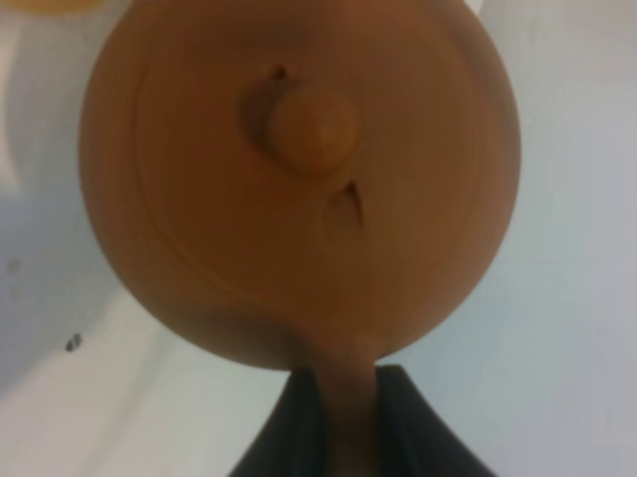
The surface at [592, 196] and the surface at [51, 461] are thirty centimetres apart.
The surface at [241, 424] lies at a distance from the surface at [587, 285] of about twenty-one centimetres.
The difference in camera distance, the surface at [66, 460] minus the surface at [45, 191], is five centimetres.
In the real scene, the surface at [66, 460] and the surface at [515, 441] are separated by twenty-seven centimetres, point to point.
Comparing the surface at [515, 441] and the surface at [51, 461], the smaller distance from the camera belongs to the surface at [51, 461].
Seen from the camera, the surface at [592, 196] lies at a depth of thirty-four centimetres.
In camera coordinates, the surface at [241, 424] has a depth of thirty-three centimetres.
